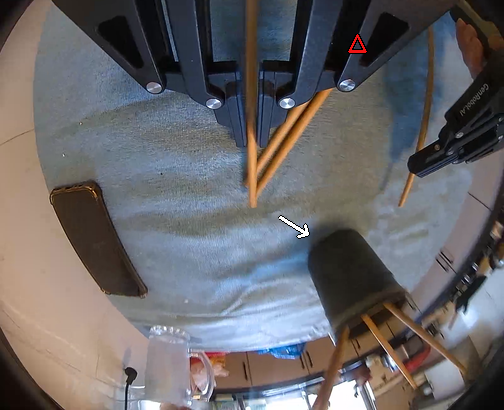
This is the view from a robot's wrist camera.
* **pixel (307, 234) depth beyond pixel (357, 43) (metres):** 0.14
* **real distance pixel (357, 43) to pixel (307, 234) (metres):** 0.17
